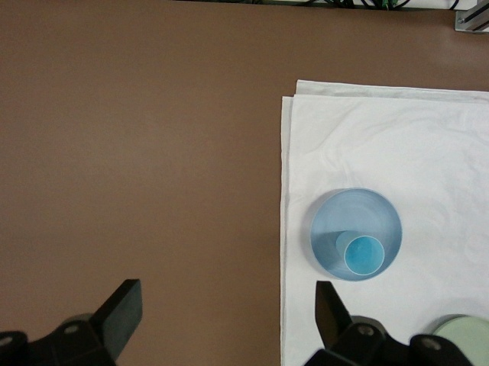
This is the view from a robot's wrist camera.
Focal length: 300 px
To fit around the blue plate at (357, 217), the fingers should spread 197mm.
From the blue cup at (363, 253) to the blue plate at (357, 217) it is 79mm.
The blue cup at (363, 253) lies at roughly 593mm from the camera.
